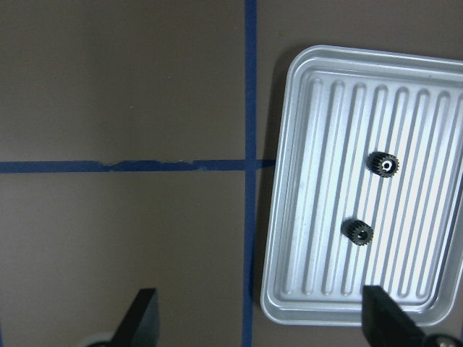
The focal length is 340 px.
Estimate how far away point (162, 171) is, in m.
0.303
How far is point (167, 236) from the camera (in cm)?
31.6
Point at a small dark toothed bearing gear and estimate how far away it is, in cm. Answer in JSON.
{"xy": [383, 164], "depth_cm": 31.2}
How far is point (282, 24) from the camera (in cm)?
28.7
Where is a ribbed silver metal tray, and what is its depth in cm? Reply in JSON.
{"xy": [357, 103], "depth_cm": 30.5}
